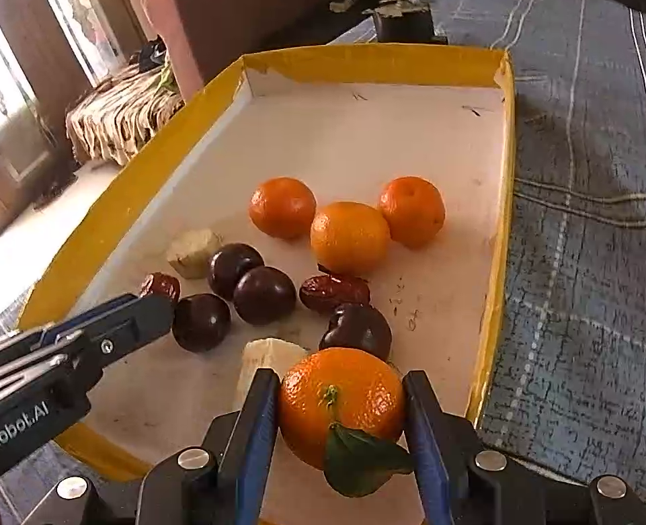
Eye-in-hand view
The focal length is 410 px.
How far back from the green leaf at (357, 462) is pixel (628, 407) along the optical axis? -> around 2.6 centimetres
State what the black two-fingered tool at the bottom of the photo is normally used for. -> Gripping and picking up objects
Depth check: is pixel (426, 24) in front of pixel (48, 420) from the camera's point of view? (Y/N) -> N
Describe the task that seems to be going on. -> A gripper is picking up or placing an orange citrus fruit.
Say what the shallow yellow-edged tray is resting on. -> The tray is resting on a blue-grey patterned cloth.
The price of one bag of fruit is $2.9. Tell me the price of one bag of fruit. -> One bag of fruit costs $2.9.
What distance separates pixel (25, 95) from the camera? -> around 206.0 centimetres
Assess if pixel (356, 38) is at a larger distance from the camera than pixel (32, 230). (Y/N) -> N
